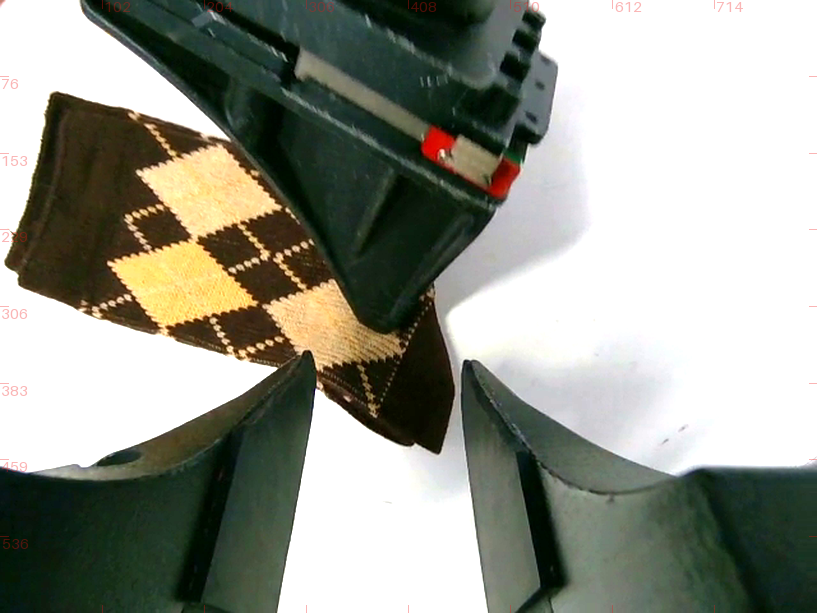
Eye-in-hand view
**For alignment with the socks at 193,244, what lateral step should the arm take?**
76 millimeters left

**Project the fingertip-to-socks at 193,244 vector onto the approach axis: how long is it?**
57 millimeters

